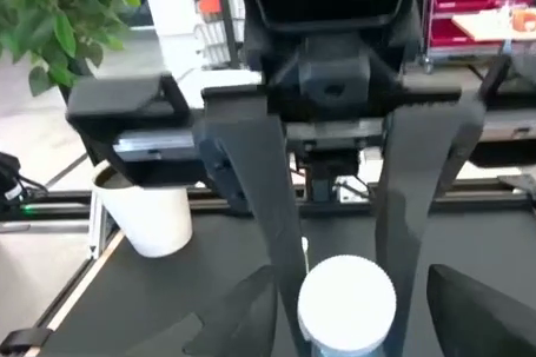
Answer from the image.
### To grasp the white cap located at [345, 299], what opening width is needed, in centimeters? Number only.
2.7

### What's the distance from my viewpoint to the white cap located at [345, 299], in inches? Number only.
4.3

